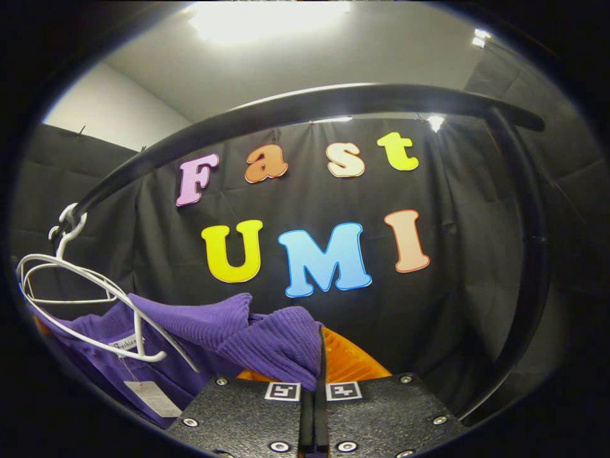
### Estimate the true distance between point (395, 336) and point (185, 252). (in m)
Looks like 1.075 m.

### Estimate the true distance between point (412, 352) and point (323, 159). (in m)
Looks like 1.146 m.

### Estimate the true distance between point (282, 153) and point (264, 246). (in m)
Looks like 0.537 m.

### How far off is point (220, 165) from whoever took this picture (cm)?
99.2 cm.

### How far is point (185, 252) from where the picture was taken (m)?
Estimated at 0.875 m.

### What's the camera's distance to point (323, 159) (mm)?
Approximately 937 mm.

